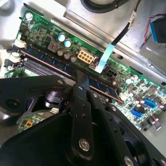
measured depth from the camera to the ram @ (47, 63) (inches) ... 5.8
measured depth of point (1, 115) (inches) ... 2.4
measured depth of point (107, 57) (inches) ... 6.4
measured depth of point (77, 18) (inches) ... 6.7
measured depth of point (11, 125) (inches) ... 2.6
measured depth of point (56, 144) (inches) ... 2.6
